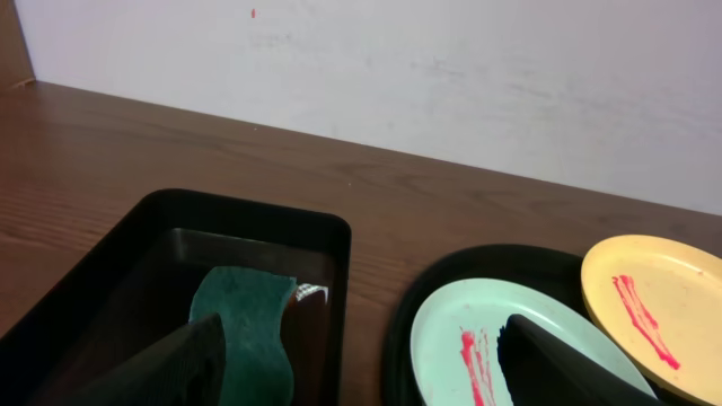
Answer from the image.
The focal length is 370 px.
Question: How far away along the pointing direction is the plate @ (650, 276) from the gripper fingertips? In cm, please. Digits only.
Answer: 23.8

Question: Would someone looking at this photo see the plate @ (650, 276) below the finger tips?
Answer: no

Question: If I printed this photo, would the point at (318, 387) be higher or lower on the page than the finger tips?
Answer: lower

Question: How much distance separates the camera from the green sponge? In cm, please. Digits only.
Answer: 26.5

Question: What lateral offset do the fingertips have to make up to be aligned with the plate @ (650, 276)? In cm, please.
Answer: 30.0 to the right

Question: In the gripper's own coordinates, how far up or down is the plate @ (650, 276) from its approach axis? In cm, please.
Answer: 16.3 down

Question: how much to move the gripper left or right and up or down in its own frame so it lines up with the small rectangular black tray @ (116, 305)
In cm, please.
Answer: 18.6 to the left and 11.7 down

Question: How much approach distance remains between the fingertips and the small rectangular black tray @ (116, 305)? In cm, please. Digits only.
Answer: 14.1

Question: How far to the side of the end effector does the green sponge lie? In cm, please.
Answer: 8.6 to the left

